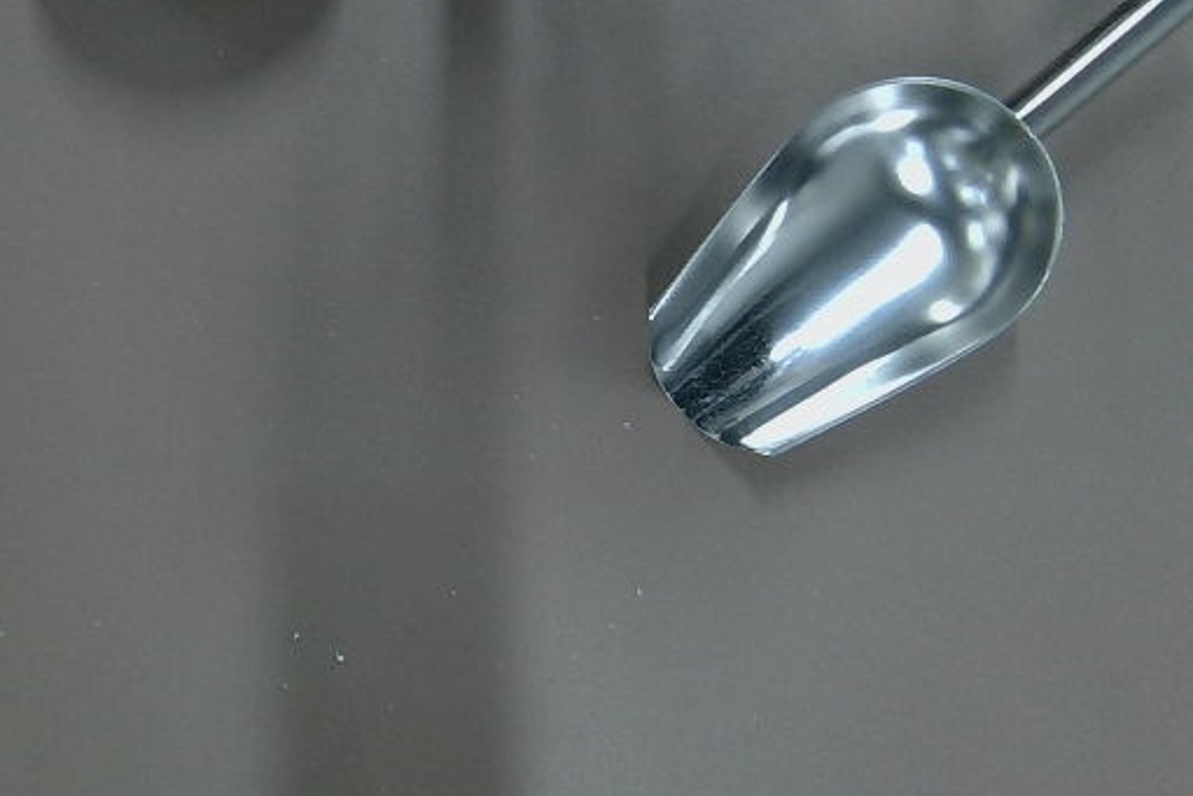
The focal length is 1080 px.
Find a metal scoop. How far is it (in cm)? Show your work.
Location: (892, 236)
Edge pixels: (888, 83), (1014, 317)
Apparent span = √((1014 - 888)² + (317 - 83)²) = 266 px
Physical span ≈ 9.1 cm
Depth = focal length × physical span / apparent span = 1080 × 9.1 / 266 = 36.9 cm
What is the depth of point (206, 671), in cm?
42.9
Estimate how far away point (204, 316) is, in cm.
44.0
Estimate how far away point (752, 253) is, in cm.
38.9
